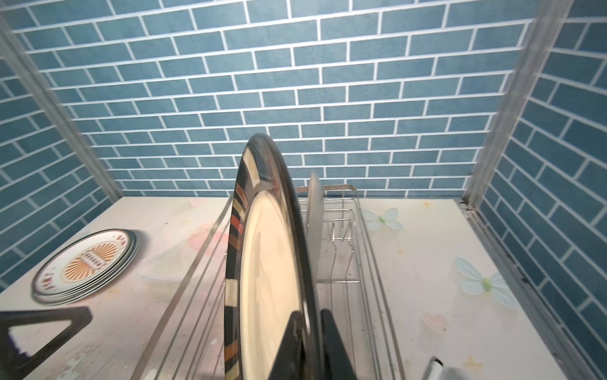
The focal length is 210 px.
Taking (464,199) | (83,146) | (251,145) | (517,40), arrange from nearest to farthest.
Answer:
(251,145) < (517,40) < (464,199) < (83,146)

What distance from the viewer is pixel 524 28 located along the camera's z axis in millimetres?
420

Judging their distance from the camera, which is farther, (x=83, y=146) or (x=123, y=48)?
(x=83, y=146)

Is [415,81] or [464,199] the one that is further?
[464,199]

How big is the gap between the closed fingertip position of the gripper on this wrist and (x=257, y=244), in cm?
9.9

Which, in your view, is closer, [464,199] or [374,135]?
[374,135]

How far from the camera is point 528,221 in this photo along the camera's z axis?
1.488 ft

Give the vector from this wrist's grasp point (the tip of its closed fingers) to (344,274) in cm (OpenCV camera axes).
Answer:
(7.7, 10.2, 36.7)

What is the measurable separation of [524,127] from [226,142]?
740 millimetres

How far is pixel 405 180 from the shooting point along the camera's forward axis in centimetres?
63.7

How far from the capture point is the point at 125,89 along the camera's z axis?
58.5 cm

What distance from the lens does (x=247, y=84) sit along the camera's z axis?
539 millimetres

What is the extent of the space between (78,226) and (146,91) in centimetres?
49.1

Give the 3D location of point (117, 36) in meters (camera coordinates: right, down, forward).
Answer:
(-0.461, -0.366, 0.513)

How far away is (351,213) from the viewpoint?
604 mm

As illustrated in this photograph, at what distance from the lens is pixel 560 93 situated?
0.39 meters

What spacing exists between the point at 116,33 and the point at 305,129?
494 millimetres

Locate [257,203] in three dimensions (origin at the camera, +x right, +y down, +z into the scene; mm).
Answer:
(-40, 4, 167)

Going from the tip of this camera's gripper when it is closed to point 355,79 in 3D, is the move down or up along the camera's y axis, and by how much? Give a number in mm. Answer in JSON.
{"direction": "up", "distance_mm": 314}

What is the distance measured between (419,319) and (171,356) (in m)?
0.44

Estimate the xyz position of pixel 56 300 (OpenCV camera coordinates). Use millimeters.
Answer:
(-515, 192, 434)

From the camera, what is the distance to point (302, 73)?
1.674 feet

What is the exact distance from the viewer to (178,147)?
26.34 inches

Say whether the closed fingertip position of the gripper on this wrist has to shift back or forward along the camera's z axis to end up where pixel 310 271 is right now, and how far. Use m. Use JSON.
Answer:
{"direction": "back", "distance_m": 0.019}

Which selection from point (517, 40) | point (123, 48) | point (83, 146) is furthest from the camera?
point (83, 146)

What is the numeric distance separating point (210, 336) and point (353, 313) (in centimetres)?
26.7

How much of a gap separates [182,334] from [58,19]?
73.3cm
